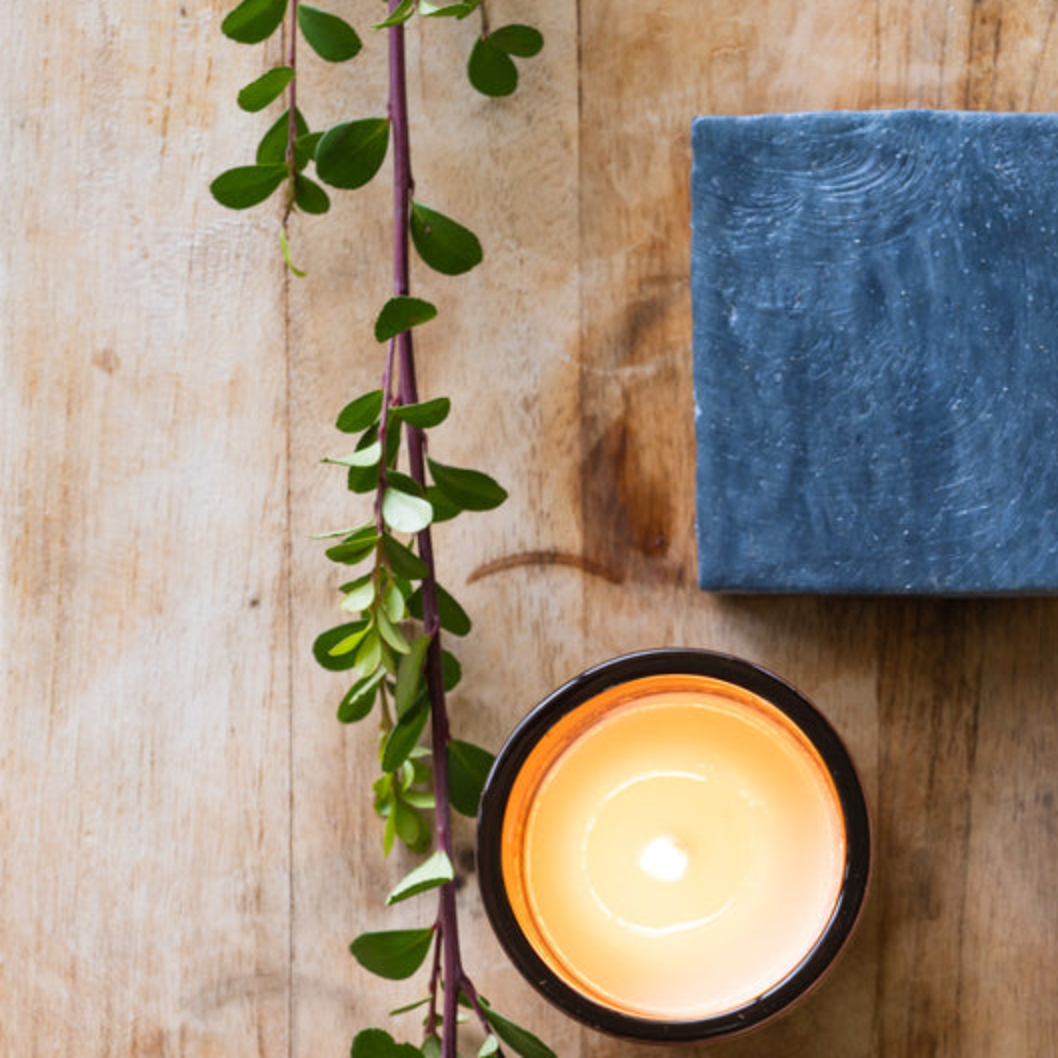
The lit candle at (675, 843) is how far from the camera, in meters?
About 0.464 m.
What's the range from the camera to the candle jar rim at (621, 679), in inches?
The candle jar rim at (621, 679) sits about 17.7 in away.
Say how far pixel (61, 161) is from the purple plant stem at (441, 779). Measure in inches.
About 5.7 in, straight-line.
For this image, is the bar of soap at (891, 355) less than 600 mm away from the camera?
Yes.
